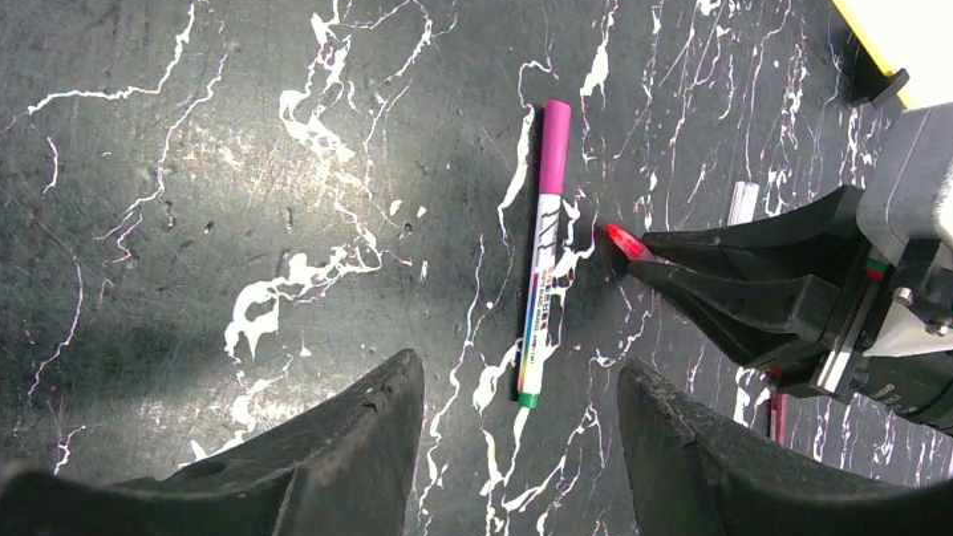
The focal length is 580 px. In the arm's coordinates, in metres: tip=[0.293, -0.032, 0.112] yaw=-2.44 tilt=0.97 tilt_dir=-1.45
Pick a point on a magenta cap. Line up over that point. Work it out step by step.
Magenta cap: at (559, 112)
Where the gripper would land: (365, 315)
Error right in the picture ≈ 0.089 m
Error up in the picture ≈ 0.086 m
Picture right, in the arm's axes = (cos(yaw), sin(yaw)) = (cos(-2.44), sin(-2.44)) = (-0.764, -0.645)
Picture up, in the arm's axes = (-sin(yaw), cos(yaw)) = (0.645, -0.764)
Move = error right · picture right + error up · picture up = 0.089 · (-0.764, -0.645) + 0.086 · (0.645, -0.764) = (-0.013, -0.123) m
Goal = tip + move = (0.293, -0.032) + (-0.013, -0.123) = (0.280, -0.155) m
Length of the move = √((-0.013)² + (-0.123)²) = 0.124 m
Lined up already (within 0.02 m)? 0.124 ≥ 0.02, so no
